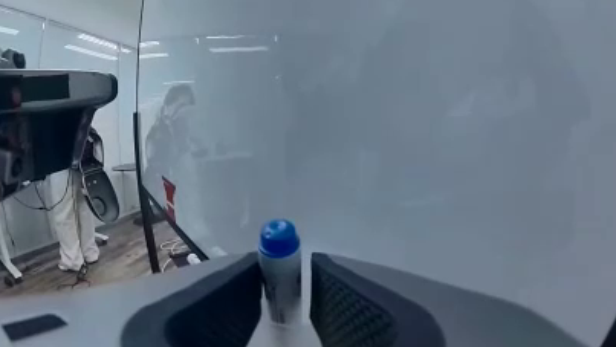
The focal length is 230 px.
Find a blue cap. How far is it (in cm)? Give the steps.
Pixel: (277, 239)
Endpoints: (260, 239), (298, 239)
Span in the image = 298 - 260 = 38 px
Actual span ≈ 1.6 cm
Distance from the camera = focal length * actual span / span in the image = 230 * 1.6 / 38 = 9.7 cm
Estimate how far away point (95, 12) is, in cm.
209.3
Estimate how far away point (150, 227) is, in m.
0.993
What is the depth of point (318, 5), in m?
0.154
